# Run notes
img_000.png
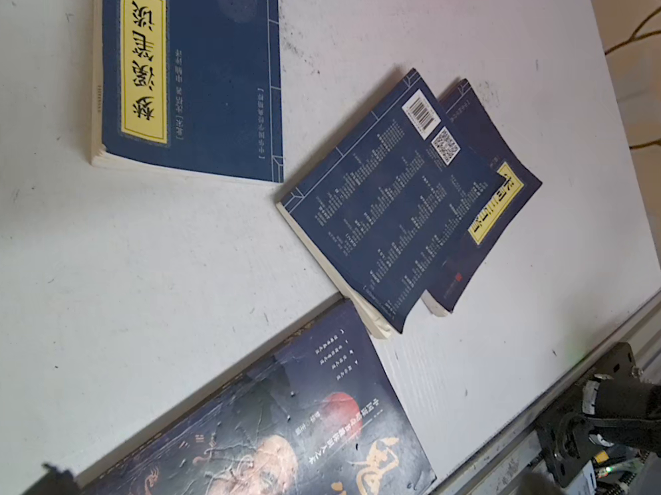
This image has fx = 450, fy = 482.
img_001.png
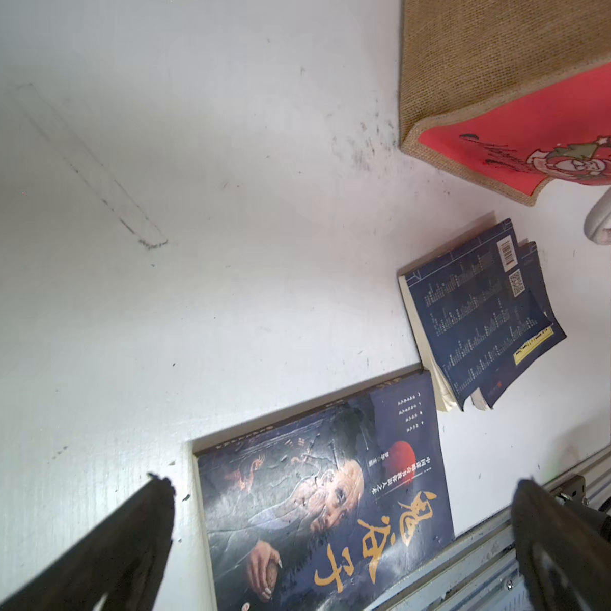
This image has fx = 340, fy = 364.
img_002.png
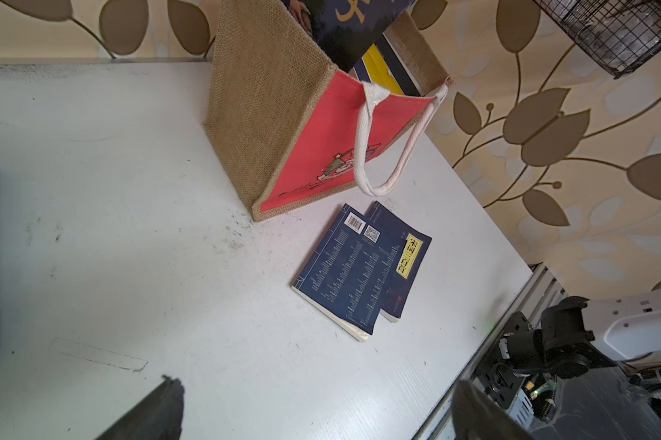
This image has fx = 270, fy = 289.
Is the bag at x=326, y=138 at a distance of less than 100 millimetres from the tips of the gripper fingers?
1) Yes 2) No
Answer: 2) No
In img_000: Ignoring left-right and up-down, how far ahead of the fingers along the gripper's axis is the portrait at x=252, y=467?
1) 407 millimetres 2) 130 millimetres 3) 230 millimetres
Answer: 2) 130 millimetres
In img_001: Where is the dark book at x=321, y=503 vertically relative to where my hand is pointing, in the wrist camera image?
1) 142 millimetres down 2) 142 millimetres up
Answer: 1) 142 millimetres down
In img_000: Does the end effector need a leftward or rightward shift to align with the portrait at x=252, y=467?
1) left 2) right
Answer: 1) left
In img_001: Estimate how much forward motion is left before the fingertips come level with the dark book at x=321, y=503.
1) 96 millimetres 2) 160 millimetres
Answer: 1) 96 millimetres
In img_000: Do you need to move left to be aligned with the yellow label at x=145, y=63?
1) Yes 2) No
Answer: 1) Yes
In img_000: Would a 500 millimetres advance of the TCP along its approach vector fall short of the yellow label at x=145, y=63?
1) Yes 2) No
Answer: 2) No
